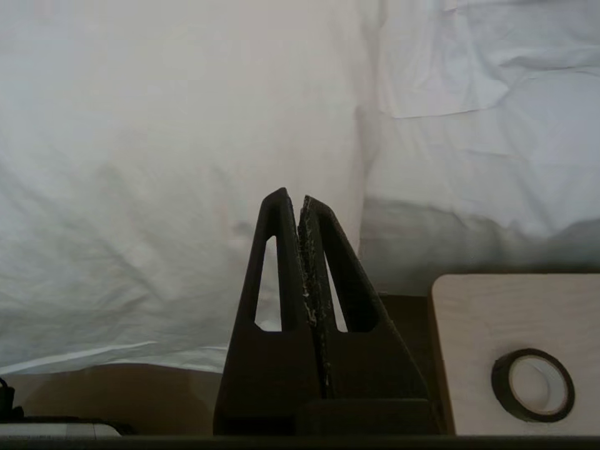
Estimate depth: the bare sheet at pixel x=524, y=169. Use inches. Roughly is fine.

I'd estimate 15 inches.

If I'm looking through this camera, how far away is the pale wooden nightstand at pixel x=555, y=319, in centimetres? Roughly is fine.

The depth is 37 centimetres.

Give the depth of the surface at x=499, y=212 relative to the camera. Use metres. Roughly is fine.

Approximately 0.38 metres.

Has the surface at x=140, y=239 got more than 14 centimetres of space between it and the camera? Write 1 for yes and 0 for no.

1

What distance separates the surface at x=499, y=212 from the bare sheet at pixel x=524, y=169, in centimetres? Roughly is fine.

Looks like 4 centimetres.

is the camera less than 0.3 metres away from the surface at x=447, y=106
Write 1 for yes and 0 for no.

0

